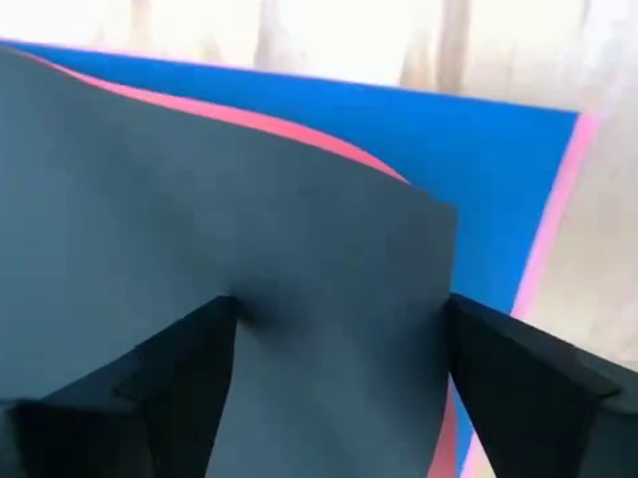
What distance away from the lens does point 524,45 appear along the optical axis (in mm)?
113

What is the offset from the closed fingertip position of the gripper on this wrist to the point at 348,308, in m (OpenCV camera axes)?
(0.002, -0.001, 0.009)

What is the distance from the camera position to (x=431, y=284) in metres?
0.115

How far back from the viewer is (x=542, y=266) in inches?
5.01

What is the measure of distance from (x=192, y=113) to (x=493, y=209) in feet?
0.289

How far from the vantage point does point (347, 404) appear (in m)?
0.128

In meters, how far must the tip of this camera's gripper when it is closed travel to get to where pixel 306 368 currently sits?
0.026

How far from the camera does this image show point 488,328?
0.086 m

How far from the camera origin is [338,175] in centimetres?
11.3

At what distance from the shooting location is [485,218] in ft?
0.411

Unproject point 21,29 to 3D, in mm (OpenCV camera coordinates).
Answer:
(-103, -73, 145)

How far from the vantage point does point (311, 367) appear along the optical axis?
0.125 metres

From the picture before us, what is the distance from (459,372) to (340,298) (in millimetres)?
36

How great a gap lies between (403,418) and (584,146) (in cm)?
9.1

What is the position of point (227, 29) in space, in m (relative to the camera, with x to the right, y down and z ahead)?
(-0.028, -0.063, 0.129)

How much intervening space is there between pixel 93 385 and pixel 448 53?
0.371 feet

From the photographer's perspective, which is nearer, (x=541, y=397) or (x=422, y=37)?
(x=541, y=397)

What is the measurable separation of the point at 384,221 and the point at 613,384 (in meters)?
0.062

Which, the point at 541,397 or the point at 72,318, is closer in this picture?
the point at 541,397

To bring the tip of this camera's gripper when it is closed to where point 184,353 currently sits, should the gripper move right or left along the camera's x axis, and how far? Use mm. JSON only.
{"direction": "left", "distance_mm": 29}

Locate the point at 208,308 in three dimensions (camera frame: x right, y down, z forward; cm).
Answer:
(-2.5, 1.5, 9.4)

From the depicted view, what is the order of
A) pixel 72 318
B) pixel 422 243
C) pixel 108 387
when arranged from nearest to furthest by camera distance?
pixel 108 387 < pixel 422 243 < pixel 72 318

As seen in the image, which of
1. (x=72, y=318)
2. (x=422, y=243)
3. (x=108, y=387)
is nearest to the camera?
(x=108, y=387)

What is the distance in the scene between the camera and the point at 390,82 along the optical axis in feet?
0.403

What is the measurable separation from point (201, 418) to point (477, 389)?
5.6 cm

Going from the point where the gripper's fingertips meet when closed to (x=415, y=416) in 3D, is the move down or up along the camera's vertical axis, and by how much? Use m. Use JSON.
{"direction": "down", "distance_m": 0.032}

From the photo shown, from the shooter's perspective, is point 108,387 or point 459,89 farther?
point 459,89
